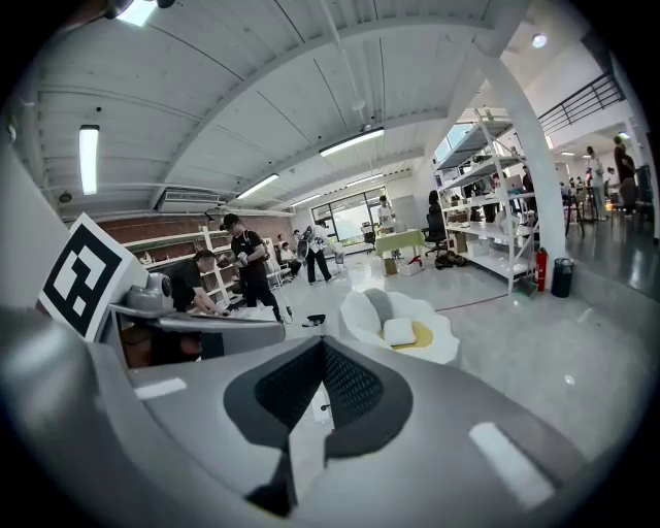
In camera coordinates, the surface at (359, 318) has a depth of 94.5 cm.
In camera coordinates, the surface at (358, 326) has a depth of 85.9 cm.
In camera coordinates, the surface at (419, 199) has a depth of 528.1 cm.
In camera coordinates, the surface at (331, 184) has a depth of 475.8 cm.
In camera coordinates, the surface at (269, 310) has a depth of 162.6 cm.
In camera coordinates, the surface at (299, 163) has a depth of 291.2 cm.
